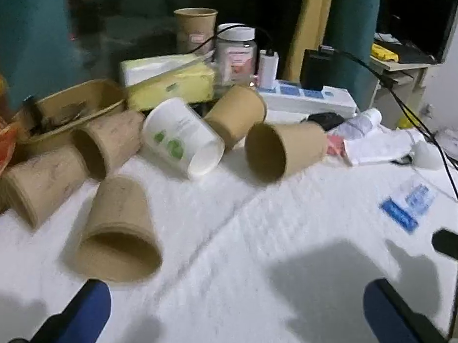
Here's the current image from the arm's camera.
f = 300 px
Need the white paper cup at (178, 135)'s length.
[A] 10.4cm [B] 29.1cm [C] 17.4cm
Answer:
[A] 10.4cm
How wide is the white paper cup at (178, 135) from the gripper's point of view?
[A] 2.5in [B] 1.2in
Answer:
[A] 2.5in
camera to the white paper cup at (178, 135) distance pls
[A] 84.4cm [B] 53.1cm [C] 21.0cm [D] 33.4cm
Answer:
[D] 33.4cm
